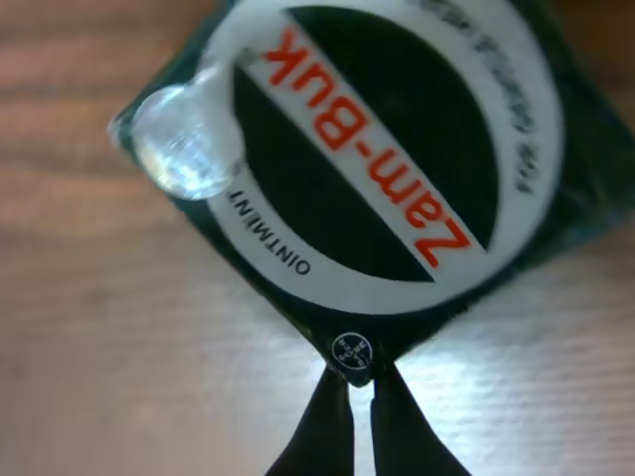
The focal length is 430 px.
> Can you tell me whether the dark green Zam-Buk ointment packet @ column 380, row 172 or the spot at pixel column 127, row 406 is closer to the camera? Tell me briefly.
The dark green Zam-Buk ointment packet @ column 380, row 172, by the look of it.
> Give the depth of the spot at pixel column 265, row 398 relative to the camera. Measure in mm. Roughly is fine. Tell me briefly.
Its depth is about 113 mm.
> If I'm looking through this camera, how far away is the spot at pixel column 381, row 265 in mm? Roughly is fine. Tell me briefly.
76 mm or so.
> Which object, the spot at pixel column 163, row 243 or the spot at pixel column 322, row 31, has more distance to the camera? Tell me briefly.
It's the spot at pixel column 163, row 243.
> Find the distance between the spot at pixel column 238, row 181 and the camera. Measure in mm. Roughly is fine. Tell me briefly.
Maybe 75 mm.
